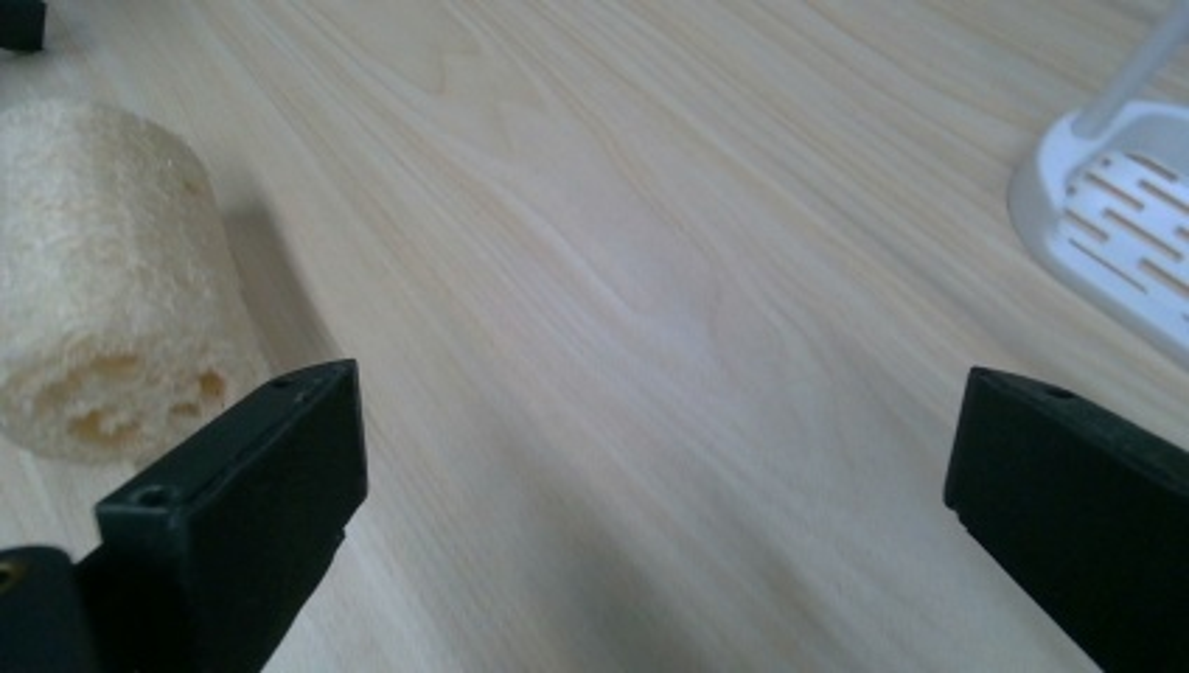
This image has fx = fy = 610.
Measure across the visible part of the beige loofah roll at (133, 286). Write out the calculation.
Real size: about 8.4 cm
Edge pixels: (133, 116), (133, 455)
Apparent size = 455 - 116 = 339 px
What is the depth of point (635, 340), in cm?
16.0
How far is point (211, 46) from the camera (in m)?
0.228
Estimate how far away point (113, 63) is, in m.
0.225
